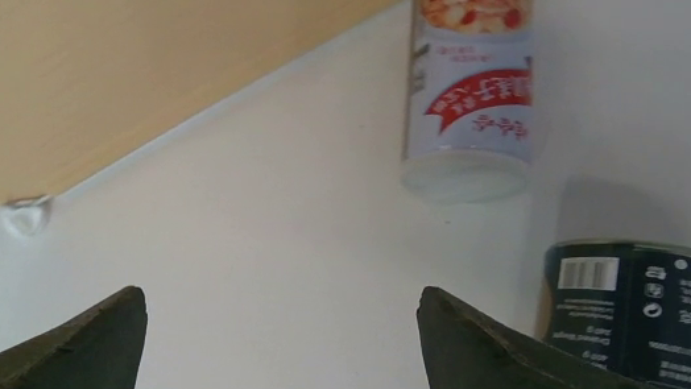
Q: Scanning this image right to left, as in Arabic, would you reach the short dark can at pixel column 621, row 306 before or after the centre?
A: Before.
Q: Copying the photo's arrangement of the short dark can at pixel column 621, row 306 and the tall can at pixel column 466, row 150 onto a shelf, which side would the short dark can at pixel column 621, row 306 occupy, right or left?
A: Right.
Q: Would a gripper nudging the tall can at pixel column 466, row 150 straight to the image's vertical midline push it left or right?
A: Left.
